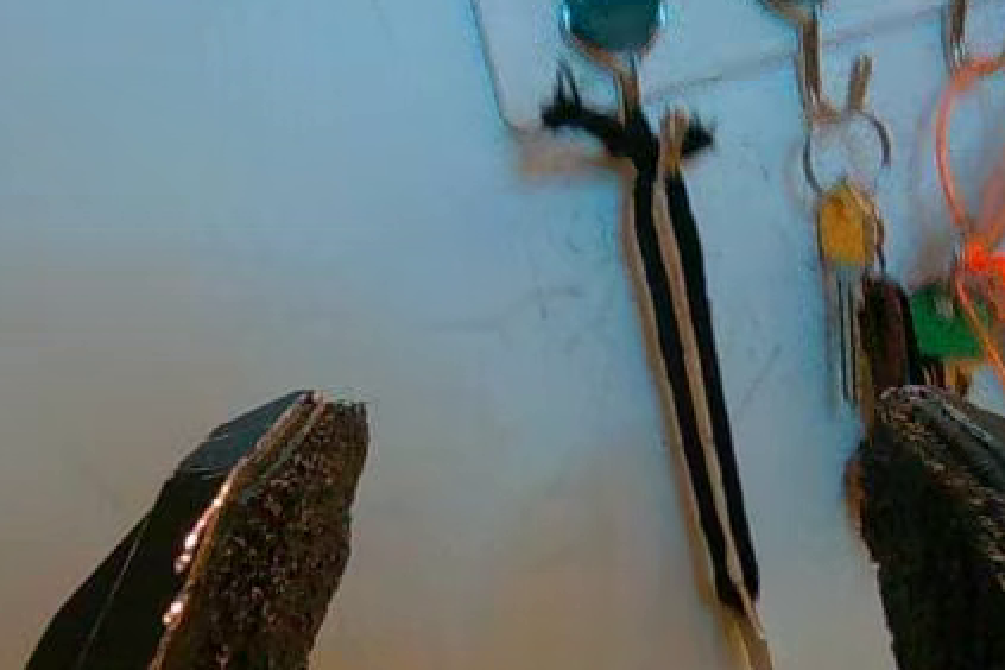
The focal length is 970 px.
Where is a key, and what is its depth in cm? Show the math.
Pixel: (851, 236)
Endpoints: (850, 181), (850, 402)
Size in pixels = 402 - 181 = 221 px
Actual size ≈ 4.9 cm
Depth = focal length × actual size / size in pixels = 970 × 4.9 / 221 = 21.5 cm
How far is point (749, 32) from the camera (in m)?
0.193
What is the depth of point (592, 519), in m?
0.202
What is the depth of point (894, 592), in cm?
9.8
